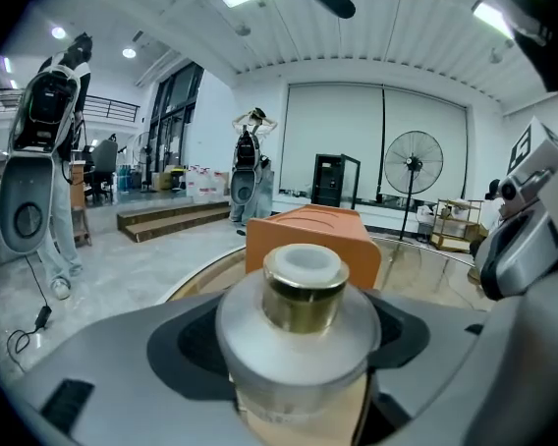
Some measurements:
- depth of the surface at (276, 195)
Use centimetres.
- 266.4cm.
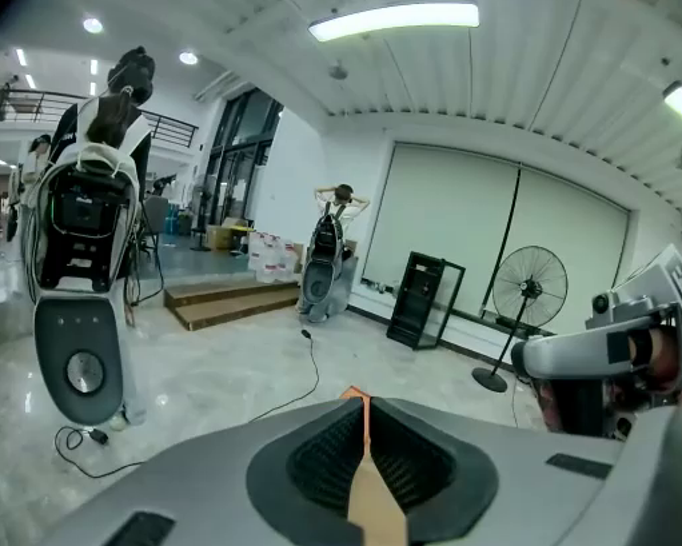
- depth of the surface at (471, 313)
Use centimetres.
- 224.6cm.
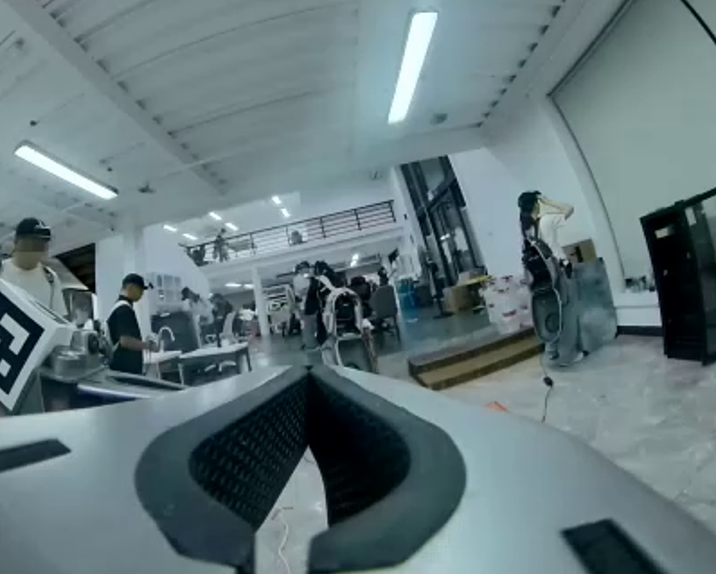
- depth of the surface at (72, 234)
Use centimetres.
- 280.1cm.
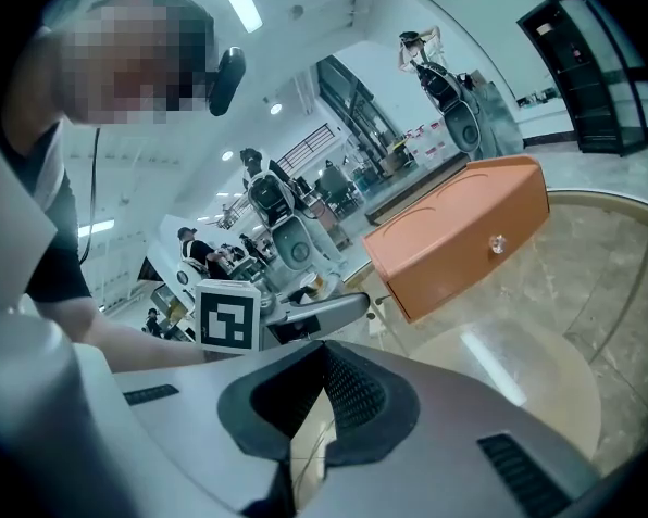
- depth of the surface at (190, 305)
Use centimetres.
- 325.9cm.
